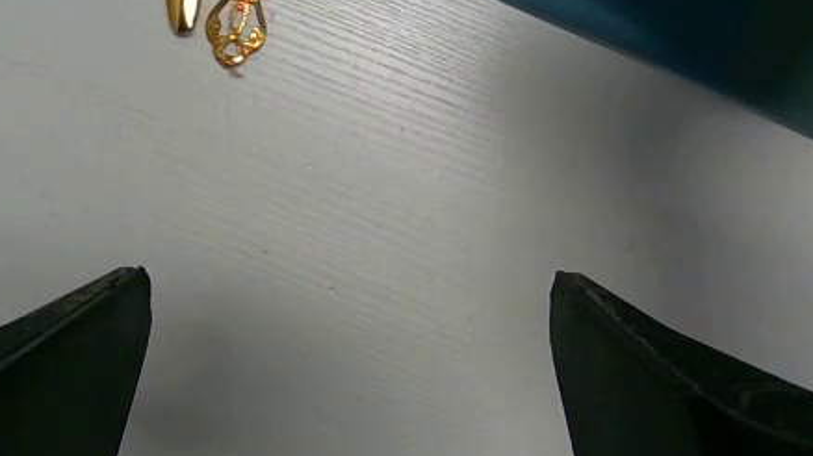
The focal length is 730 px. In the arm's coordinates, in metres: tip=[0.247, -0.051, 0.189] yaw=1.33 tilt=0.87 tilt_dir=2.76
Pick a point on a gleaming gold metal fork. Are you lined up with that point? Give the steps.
Gleaming gold metal fork: pixel (234, 30)
Where the gripper would land if it went straight down: (300, 230)
Offset right in the picture ≈ -0.029 m
Offset up in the picture ≈ 0.088 m
Picture right, in the arm's axes = (cos(yaw), sin(yaw)) = (cos(1.33), sin(1.33)) = (0.238, 0.971)
Picture up, in the arm's axes = (-sin(yaw), cos(yaw)) = (-0.971, 0.238)
Move = offset right · picture right + offset up · picture up = -0.029 · (0.238, 0.971) + 0.088 · (-0.971, 0.238) = (-0.092, -0.007) m
Goal = tip + move = (0.247, -0.051) + (-0.092, -0.007) = (0.155, -0.058) m
Length of the move = √((-0.092)² + (-0.007)²) = 0.092 m
Lined up (within 0.02 m)? 0.092 ≥ 0.02, so no
